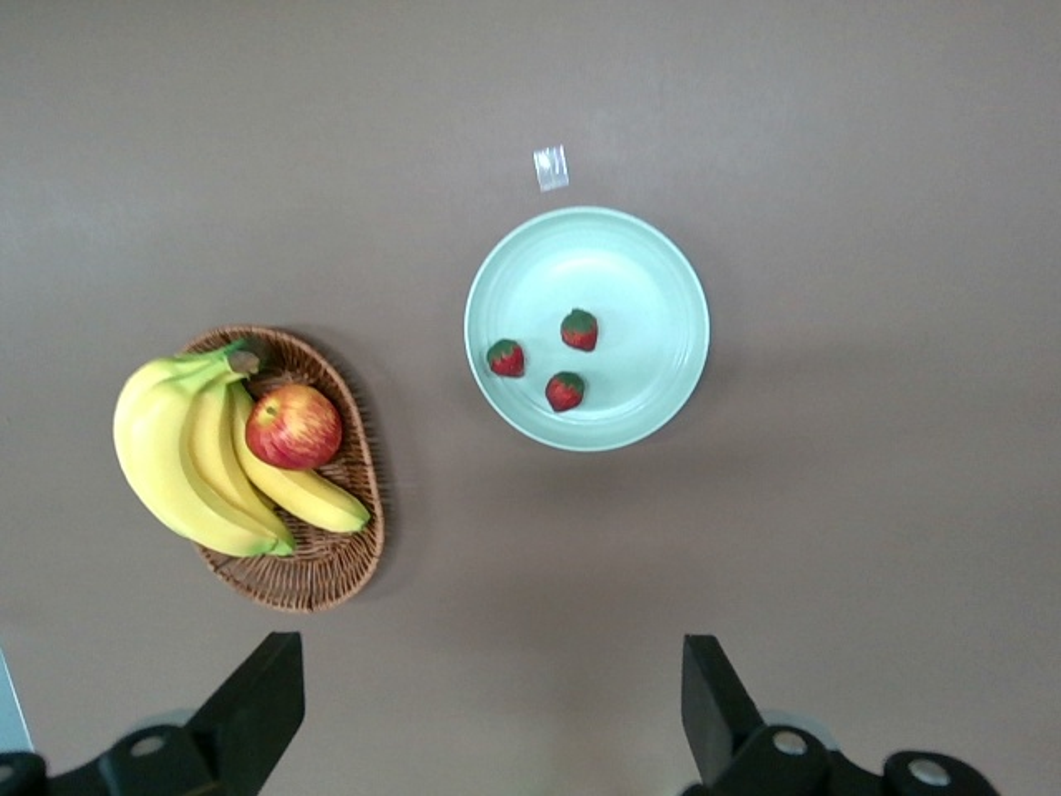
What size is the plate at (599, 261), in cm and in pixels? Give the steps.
Actual size: about 19.7 cm
Opposite edges: (465, 329), (708, 329)
Size in pixels = 708 - 465 = 243 px
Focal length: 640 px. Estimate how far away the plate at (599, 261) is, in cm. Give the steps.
Distance = focal length * actual size / size in pixels = 640 * 19.7 / 243 = 51.9 cm
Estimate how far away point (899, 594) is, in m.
0.56
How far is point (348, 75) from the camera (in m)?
0.52
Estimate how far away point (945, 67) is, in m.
0.46
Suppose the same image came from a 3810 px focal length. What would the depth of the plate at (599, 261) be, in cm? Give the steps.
Distance = focal length * actual size / size in pixels = 3810 * 19.7 / 243 = 308.9 cm
